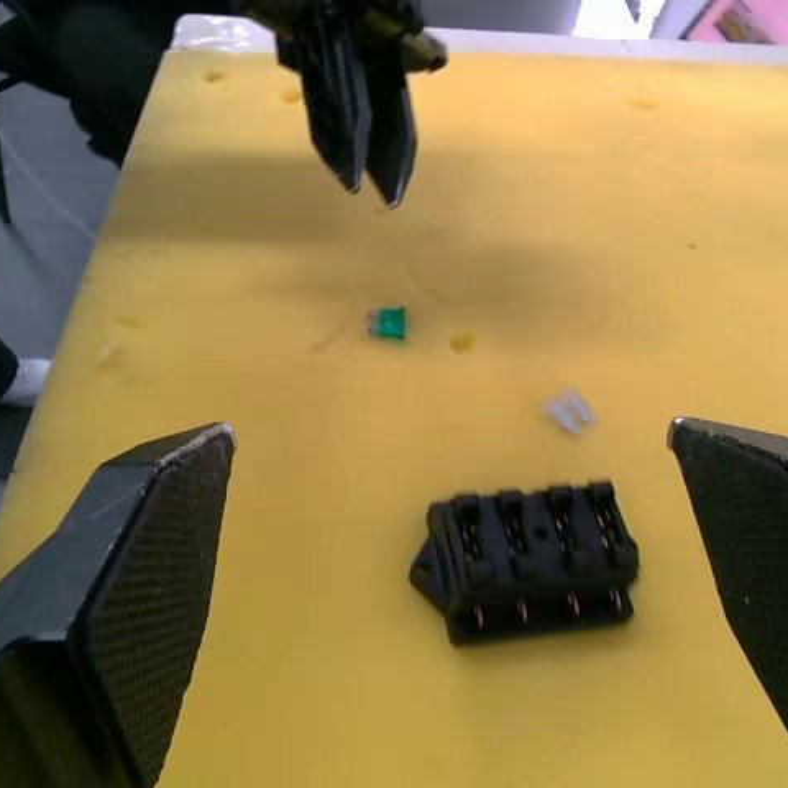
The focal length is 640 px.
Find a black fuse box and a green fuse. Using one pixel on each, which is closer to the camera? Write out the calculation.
Black fuse box: at (513, 562), depth ≈ 20.9 cm
Green fuse: at (384, 320), depth ≈ 30.5 cm
Compare the depths: 20.9 < 30.5
Closer to the camera: black fuse box
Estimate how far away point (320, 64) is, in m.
0.264
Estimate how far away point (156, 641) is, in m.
0.071
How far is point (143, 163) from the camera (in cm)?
38.5
